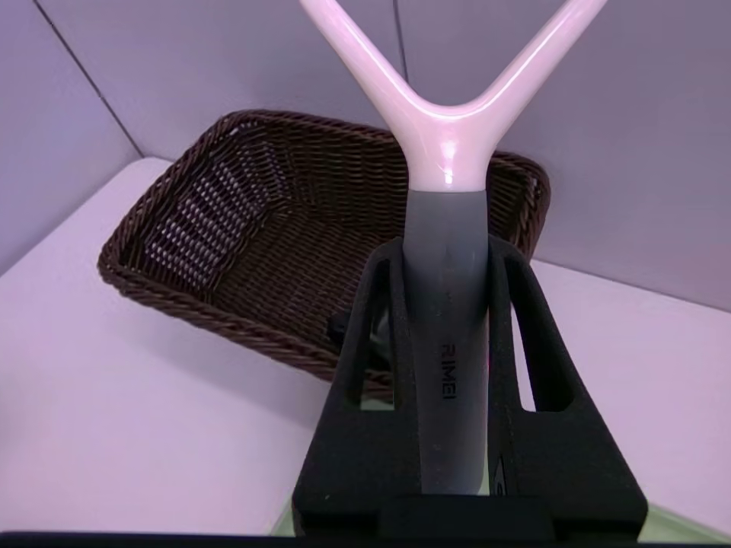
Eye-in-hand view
| closer to camera (the point at [447, 63] vs the peeler at [448, 144]) | the peeler at [448, 144] |
| the point at [490, 180] depth value | 35.3 centimetres |
| the point at [202, 240] distance from viewpoint | 44.1 centimetres |
| the point at [650, 301] vs the point at [18, 99] nearer camera | the point at [650, 301] |
| the peeler at [448, 144] ↔ the point at [221, 384] distance | 35.0 centimetres |
